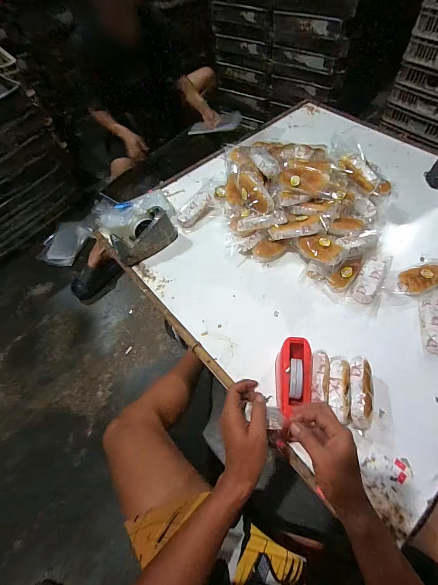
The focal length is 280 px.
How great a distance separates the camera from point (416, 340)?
69.4cm

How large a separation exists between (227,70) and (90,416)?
2025 millimetres

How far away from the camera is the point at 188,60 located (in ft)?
5.711

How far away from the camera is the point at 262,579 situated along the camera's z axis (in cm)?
45.2

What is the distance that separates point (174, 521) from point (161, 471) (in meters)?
0.084

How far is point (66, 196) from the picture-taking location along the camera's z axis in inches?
62.51

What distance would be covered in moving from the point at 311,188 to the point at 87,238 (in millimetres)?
1112

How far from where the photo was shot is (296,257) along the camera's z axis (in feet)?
2.799

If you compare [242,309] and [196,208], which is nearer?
[242,309]

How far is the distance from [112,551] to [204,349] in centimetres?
69.2

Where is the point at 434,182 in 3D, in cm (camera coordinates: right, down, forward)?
(80.2, -40.9, 100.2)

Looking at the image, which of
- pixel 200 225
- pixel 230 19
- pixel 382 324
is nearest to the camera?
pixel 382 324

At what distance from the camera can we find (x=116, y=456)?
1.844ft

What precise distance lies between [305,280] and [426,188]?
662 millimetres

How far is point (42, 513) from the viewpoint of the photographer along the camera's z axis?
2.984ft

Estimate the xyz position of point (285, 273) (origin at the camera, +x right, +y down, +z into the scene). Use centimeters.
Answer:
(20.2, -5.7, 83.6)

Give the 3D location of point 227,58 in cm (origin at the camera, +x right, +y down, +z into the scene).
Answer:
(5.8, -141.9, 168.6)

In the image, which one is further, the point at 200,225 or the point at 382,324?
the point at 200,225

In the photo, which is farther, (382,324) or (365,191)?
(365,191)

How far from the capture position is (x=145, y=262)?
956 millimetres

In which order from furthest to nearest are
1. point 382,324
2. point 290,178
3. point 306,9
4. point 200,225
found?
point 306,9, point 200,225, point 290,178, point 382,324

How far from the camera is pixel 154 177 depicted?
1412 millimetres

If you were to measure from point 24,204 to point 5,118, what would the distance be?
0.388m
